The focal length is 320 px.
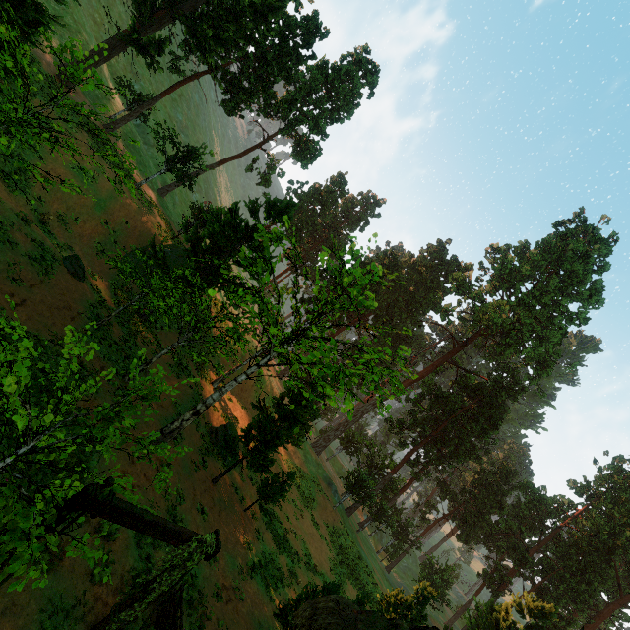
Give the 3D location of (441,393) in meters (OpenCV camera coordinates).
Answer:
(16.95, 10.49, 42.22)

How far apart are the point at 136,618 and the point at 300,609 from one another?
4.93m

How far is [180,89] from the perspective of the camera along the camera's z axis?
58344 mm

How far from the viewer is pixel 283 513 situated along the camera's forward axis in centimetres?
2386

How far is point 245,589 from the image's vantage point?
14336 millimetres

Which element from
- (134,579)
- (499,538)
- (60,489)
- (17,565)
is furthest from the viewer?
(499,538)

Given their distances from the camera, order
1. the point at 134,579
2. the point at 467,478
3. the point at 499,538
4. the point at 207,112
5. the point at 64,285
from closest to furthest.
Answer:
the point at 134,579 → the point at 64,285 → the point at 499,538 → the point at 467,478 → the point at 207,112

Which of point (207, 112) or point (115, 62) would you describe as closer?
point (115, 62)

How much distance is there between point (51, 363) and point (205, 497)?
9.72 m

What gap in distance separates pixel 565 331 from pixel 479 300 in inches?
402

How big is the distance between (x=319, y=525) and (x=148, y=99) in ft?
151

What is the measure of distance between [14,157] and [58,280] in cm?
807

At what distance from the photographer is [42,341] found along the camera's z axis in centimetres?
1253

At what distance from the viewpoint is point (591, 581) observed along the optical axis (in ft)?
123

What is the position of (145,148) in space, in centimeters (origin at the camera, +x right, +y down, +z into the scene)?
(-2171, -2134, 4028)

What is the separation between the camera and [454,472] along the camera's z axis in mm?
67688

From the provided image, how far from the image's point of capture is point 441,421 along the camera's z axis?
43.4 metres

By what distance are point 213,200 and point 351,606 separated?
64.7m

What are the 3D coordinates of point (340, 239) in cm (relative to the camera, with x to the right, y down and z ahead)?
(439, -1316, 5503)

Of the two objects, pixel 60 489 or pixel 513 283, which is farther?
pixel 513 283

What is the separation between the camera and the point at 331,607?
9.57 m

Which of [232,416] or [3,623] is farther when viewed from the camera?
[232,416]

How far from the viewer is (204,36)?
80.5 ft
